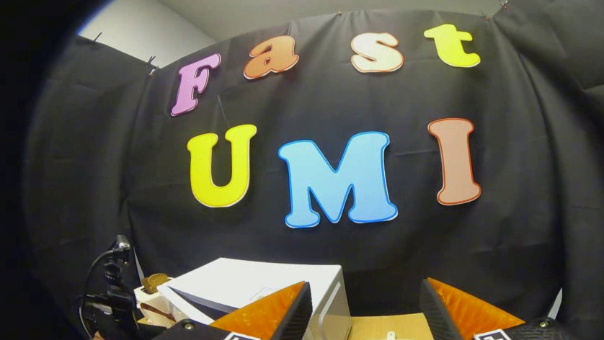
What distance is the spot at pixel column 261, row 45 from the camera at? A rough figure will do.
It's roughly 86 centimeters from the lens.

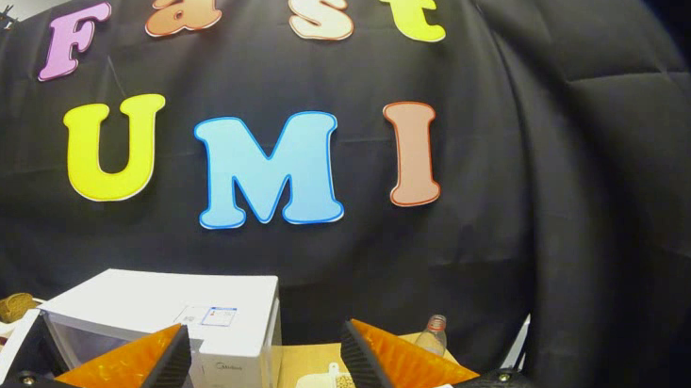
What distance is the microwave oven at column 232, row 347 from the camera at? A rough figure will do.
It's roughly 30 centimeters from the lens.

